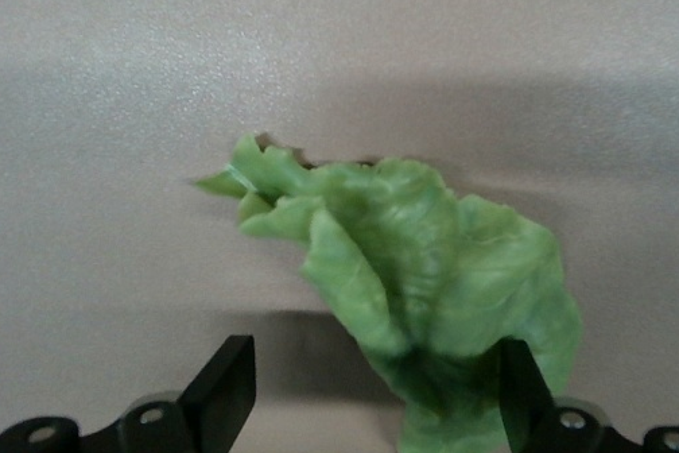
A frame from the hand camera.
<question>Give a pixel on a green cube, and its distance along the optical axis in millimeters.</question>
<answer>I don't see a green cube.</answer>
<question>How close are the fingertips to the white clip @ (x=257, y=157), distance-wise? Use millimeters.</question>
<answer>I don't see a white clip.</answer>
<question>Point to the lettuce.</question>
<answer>(x=419, y=278)</answer>
